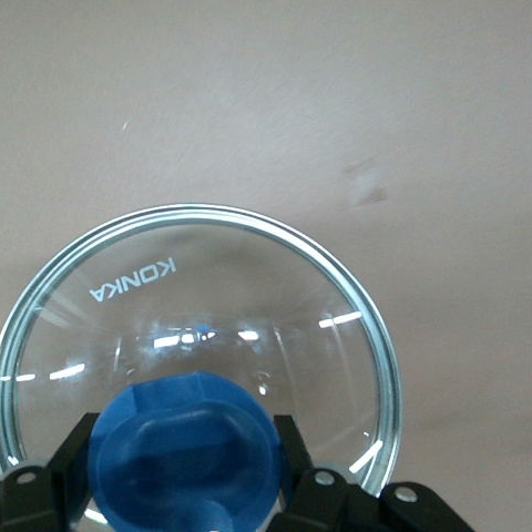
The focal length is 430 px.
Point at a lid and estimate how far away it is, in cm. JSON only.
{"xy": [173, 288], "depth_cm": 27.5}
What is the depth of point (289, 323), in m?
0.277
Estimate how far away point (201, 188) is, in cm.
29.1
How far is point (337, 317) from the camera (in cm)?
26.4
